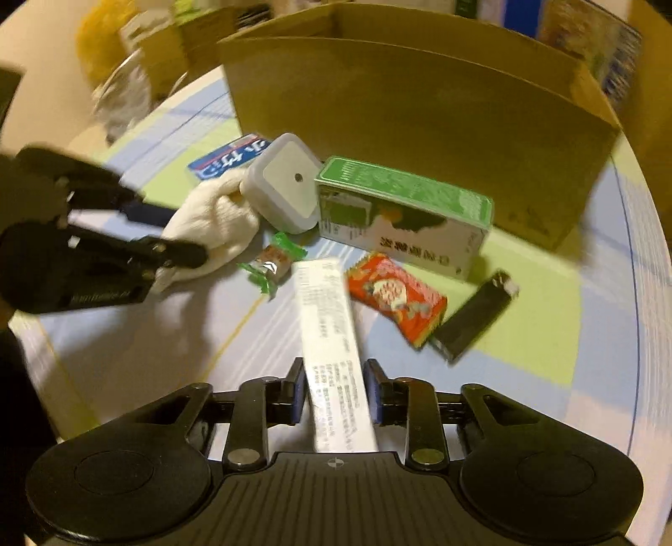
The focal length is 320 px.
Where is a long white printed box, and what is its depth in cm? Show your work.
Position in the image: (332, 336)
Endpoints: (303, 360), (359, 353)
Apparent size = √((359 - 303)² + (360 - 353)²) = 56 px
Actual size ≈ 2.3 cm
Depth = focal length · actual size / apparent size = 320 · 2.3 / 56 = 13.1 cm
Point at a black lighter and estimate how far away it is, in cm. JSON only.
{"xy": [475, 319], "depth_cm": 19.0}
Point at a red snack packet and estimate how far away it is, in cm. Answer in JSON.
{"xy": [397, 303], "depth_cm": 18.9}
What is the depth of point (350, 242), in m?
0.230
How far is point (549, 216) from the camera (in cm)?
19.7
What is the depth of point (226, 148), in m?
0.269
